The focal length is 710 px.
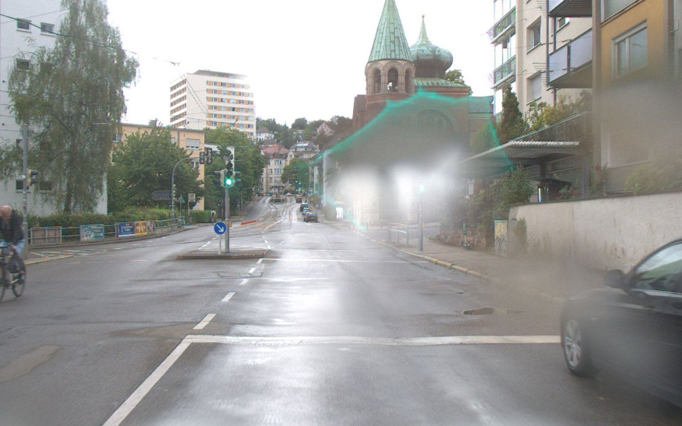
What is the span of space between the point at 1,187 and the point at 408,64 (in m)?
37.2

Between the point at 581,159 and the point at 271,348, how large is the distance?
70.9 feet

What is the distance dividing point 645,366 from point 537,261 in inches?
600

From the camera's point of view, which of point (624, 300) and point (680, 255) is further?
point (624, 300)

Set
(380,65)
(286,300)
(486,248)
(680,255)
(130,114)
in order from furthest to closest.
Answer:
(380,65) > (130,114) > (486,248) > (286,300) > (680,255)

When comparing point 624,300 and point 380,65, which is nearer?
point 624,300

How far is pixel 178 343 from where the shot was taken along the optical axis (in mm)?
8130

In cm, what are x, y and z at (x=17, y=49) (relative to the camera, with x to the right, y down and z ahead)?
(-2314, -1115, 5057)

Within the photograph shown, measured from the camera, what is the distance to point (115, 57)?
1840 inches

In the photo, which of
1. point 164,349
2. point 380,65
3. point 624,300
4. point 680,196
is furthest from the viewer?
point 380,65

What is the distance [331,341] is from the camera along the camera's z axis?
8350 mm

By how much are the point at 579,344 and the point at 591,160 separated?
18.9 metres

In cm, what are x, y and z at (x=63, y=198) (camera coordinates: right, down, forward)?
(-1752, -86, 4469)

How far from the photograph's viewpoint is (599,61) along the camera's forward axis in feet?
81.3

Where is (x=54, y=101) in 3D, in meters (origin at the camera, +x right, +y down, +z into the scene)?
(-18.35, -6.80, 45.27)

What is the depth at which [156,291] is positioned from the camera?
13388 mm

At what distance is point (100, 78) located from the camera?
4648cm

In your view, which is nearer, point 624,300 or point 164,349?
point 624,300

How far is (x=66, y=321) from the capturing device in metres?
9.87

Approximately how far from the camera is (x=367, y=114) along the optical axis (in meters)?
67.7

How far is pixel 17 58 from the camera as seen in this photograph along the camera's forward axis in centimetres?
5053

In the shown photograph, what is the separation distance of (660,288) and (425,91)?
71652 millimetres

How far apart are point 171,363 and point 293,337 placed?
1.95 metres
